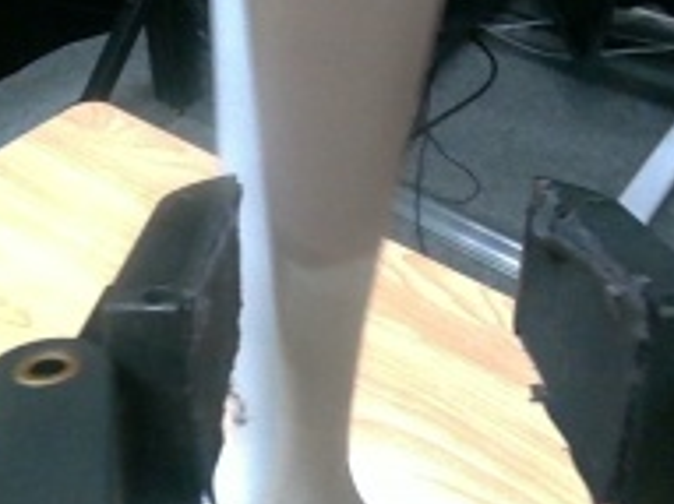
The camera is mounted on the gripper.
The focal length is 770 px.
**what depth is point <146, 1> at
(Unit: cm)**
143.9 cm

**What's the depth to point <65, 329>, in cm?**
46.5 cm

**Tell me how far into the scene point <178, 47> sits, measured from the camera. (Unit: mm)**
1543 mm

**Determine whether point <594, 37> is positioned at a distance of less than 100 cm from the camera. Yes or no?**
no

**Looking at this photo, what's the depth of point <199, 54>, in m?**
1.585 m

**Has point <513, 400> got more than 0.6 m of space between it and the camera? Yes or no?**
no

